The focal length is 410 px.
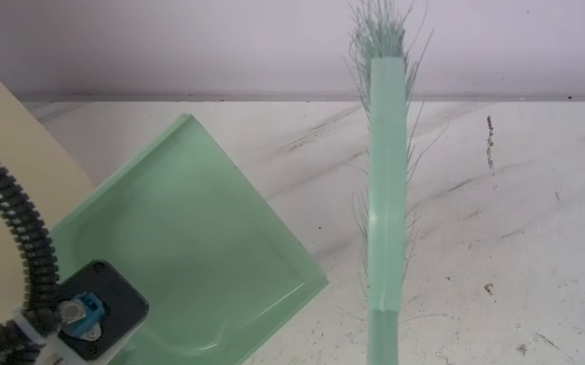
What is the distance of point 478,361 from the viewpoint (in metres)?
0.298

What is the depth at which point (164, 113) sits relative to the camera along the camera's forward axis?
57.9 centimetres

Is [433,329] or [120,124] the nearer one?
[433,329]

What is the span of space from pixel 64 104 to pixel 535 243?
0.614 m

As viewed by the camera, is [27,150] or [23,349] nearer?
[23,349]

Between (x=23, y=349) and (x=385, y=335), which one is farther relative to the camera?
(x=23, y=349)

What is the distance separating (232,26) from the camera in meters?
0.517

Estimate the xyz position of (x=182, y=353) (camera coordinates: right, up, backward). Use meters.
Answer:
(-0.074, -0.112, -0.291)

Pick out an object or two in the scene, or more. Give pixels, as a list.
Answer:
- dustpan (193,242)

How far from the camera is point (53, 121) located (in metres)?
0.621

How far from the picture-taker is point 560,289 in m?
0.310

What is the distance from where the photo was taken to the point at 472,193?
1.277 ft

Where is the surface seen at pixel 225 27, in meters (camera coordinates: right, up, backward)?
(-0.069, 0.162, -0.522)

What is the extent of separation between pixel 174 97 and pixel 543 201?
0.485m

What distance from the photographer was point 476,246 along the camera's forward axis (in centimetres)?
35.6

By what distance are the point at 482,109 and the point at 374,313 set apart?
1.394 ft

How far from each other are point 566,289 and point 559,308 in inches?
0.73

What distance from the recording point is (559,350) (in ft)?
0.928
